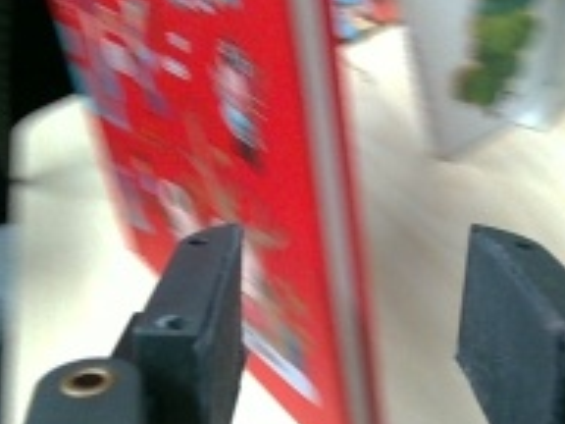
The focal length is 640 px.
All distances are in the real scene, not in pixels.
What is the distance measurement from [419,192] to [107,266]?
0.589 ft

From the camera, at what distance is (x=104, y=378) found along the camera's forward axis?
0.223 ft

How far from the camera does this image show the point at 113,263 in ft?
1.20

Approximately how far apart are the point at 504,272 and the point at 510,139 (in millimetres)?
269

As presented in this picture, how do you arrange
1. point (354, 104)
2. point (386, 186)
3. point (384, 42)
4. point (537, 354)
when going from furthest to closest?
point (384, 42) → point (354, 104) → point (386, 186) → point (537, 354)

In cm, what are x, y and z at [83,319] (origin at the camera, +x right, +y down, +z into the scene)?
(-10.5, 5.7, 33.9)

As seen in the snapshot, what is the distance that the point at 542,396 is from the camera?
2.97 inches

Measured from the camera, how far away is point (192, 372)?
0.07 metres

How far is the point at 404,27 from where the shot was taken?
302mm

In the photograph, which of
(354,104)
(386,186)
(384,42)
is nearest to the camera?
(386,186)

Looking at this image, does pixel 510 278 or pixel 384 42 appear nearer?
pixel 510 278

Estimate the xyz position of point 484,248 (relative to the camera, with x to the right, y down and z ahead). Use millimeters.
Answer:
(30, 6, 96)

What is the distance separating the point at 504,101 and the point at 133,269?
0.22 meters

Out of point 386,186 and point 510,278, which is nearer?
point 510,278

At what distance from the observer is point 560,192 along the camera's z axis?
0.30 metres

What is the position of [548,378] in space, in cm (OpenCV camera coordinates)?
(3.1, 2.0, 7.4)

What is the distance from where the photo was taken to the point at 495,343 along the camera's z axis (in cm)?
9.1

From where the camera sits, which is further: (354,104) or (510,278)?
(354,104)

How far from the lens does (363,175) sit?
0.35 metres

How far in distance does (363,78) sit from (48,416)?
0.40 metres

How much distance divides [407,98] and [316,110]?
0.885ft

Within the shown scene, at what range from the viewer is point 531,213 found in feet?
0.96

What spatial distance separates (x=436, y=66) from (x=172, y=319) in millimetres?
274
